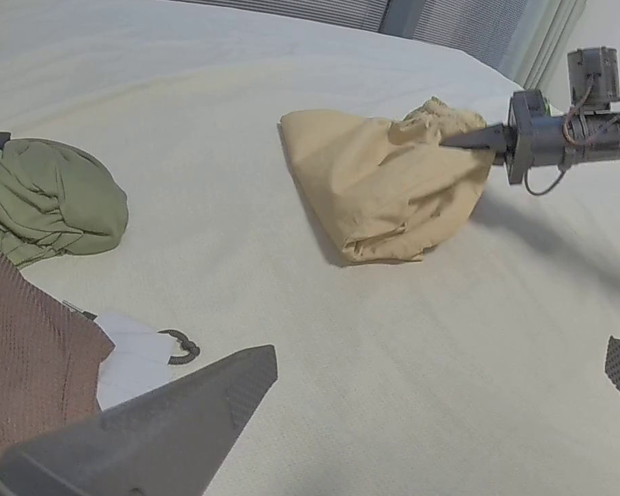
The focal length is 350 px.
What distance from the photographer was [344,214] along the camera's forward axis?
1.004 ft

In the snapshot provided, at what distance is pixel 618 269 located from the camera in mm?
346

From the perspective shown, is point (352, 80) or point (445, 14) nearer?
point (352, 80)

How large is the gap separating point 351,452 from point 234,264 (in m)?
0.158

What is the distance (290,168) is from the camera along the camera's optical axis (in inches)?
15.33

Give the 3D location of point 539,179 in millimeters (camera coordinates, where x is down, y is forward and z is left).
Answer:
(-102, 482, -368)

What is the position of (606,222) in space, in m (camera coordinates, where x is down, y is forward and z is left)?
(-0.022, 0.425, -0.458)

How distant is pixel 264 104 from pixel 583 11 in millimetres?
2027

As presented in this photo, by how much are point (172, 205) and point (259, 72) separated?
353mm

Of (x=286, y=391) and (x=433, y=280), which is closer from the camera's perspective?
(x=286, y=391)

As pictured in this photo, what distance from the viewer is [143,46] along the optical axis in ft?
1.833

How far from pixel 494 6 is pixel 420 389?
72.56 inches

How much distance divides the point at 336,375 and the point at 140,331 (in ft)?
0.418

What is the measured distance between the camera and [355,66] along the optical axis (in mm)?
729

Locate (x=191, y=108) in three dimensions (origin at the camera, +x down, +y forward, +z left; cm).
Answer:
(-16.6, 43.6, 15.7)

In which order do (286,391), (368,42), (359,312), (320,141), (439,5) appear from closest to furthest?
(286,391), (359,312), (320,141), (368,42), (439,5)

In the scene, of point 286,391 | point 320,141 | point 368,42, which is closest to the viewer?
point 286,391

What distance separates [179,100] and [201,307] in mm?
305

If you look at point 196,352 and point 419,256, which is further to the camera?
point 419,256

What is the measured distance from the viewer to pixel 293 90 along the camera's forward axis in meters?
0.540

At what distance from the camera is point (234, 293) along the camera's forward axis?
10.70 inches

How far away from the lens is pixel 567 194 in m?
0.470

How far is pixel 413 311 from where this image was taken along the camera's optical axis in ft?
0.919
